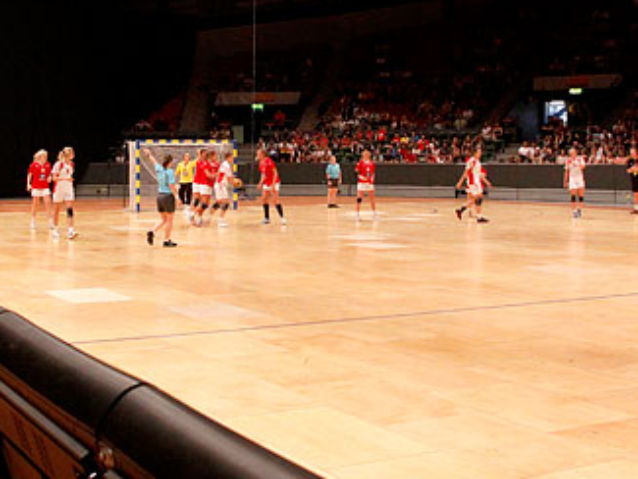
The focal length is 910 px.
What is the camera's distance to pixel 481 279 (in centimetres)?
1228

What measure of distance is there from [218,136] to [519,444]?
3716 centimetres

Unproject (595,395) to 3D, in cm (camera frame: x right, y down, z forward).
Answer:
(184, 103, 631)

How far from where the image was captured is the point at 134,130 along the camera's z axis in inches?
1621

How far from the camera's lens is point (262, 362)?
7114mm

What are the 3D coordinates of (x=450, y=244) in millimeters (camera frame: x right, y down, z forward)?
(2467, 71, 17409)

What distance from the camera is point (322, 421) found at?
555 cm

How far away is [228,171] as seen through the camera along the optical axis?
920 inches

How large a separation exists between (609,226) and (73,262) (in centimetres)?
1378

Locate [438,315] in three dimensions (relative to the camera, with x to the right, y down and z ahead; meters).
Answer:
(1.21, 0.75, 9.43)

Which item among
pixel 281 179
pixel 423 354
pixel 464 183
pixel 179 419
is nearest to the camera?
pixel 179 419

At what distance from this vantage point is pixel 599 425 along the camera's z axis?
18.4 ft

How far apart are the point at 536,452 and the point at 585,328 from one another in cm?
390

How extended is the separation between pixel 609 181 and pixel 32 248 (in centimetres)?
2286

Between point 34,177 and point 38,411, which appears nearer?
point 38,411

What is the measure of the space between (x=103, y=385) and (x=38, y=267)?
11351 mm

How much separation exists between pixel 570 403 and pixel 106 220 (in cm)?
1961

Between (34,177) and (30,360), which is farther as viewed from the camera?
(34,177)

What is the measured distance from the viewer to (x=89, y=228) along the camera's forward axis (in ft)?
69.7

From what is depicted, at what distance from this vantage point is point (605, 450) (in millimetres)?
5140

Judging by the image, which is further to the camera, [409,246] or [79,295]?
[409,246]

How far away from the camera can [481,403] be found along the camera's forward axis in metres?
6.05

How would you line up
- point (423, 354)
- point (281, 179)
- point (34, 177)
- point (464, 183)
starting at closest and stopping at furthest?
point (423, 354) → point (34, 177) → point (464, 183) → point (281, 179)
